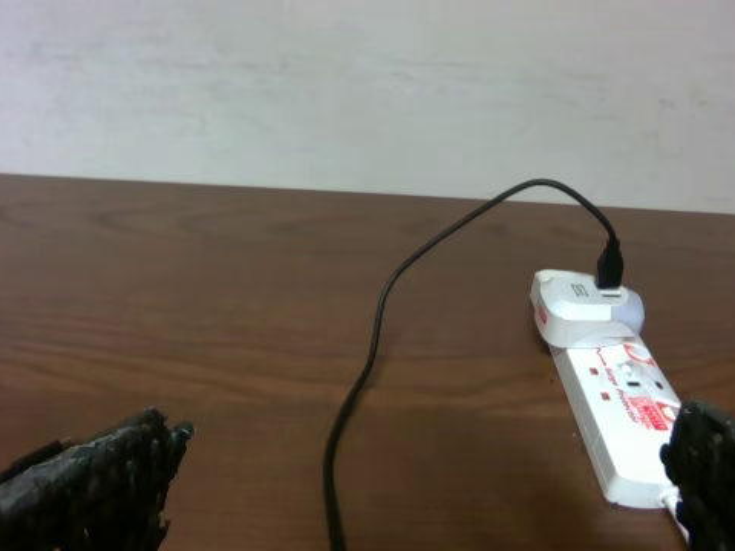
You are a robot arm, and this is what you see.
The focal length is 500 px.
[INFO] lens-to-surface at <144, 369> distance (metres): 0.359
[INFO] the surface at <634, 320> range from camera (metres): 0.323
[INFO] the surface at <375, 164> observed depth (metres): 0.601
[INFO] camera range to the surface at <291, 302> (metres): 0.428
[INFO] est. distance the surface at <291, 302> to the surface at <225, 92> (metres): 0.287
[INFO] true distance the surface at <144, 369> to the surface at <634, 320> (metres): 0.340
